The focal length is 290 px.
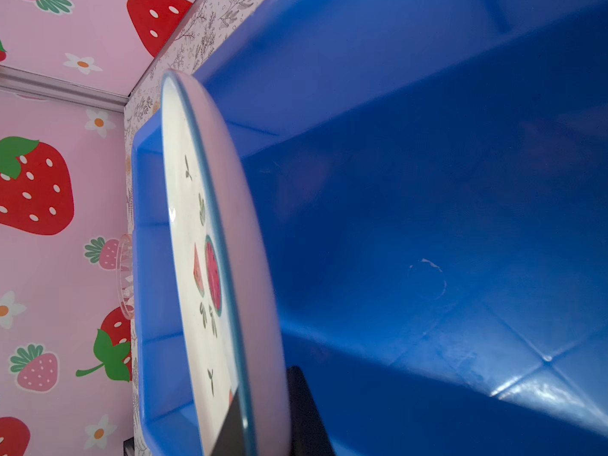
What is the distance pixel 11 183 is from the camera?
0.495 metres

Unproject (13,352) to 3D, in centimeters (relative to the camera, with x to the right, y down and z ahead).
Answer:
(-54.4, 21.9, 48.8)

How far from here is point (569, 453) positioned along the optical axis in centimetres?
13.1

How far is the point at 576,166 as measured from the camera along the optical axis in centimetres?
12.7

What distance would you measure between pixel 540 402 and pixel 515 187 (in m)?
0.087

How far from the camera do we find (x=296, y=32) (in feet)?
0.406

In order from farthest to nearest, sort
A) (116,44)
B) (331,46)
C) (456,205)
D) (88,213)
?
(88,213), (116,44), (456,205), (331,46)

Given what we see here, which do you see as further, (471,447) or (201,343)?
(201,343)

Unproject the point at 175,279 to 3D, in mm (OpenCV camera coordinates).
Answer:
(-120, 45, 257)

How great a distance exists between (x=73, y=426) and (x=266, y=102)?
742mm

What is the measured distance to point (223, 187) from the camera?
6.9cm

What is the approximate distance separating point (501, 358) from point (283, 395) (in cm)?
12.5

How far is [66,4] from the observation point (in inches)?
14.76

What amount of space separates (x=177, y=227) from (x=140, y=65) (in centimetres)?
47.2

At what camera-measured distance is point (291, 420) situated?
71 mm

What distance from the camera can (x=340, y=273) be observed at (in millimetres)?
206

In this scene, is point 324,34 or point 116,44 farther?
point 116,44

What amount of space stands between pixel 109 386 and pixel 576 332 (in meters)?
0.778

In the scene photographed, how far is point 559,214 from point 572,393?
0.068 m

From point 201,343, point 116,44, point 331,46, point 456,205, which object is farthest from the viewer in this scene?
point 116,44

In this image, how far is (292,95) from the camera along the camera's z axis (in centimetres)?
17.5

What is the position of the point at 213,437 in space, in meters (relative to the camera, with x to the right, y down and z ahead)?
(-0.060, 0.128, 0.185)

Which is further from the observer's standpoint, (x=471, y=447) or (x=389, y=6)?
(x=471, y=447)
